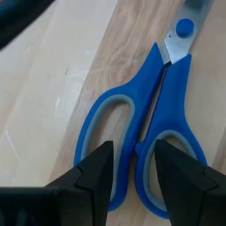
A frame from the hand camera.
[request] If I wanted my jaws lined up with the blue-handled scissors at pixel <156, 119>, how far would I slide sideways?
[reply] Right: 0.013m
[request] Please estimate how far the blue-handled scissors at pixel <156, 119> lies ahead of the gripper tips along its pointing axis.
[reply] 0.013m
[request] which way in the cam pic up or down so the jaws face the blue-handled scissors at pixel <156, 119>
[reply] Up
